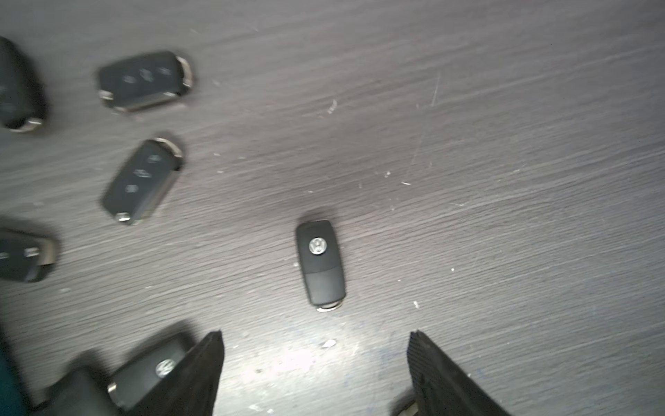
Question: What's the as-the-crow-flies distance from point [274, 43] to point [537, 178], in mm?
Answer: About 254 mm.

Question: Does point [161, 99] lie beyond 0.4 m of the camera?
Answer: No.

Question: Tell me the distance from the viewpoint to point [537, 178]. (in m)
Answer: About 0.203 m.

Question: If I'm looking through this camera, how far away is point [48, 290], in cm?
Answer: About 19.5 cm.

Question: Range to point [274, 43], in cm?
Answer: About 20.2 cm.

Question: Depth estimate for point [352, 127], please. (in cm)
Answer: About 20.1 cm.

